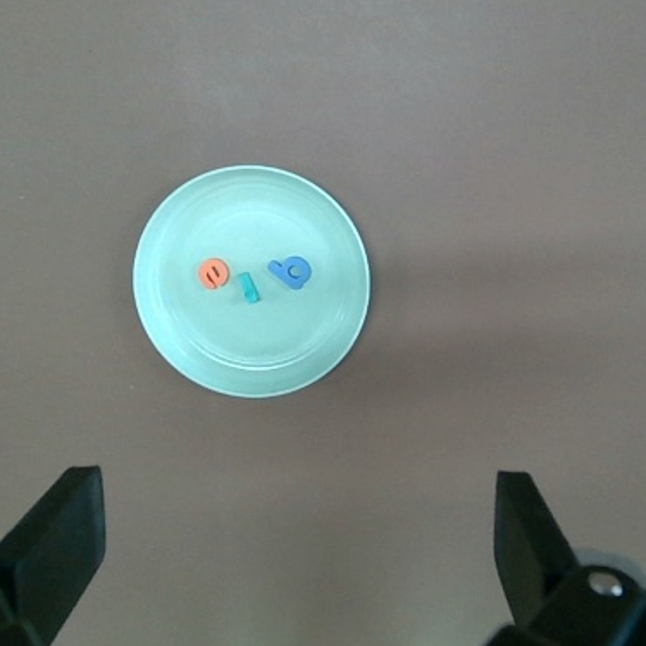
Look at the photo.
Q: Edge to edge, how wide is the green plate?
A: 19.9 centimetres
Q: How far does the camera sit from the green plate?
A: 58.6 centimetres
